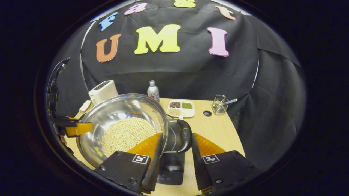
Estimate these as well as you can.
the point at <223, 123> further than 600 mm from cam no
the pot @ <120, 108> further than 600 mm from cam no
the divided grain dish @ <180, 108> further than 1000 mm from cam no
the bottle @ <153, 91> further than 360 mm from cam yes
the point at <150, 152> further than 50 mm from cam yes
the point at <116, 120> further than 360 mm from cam no
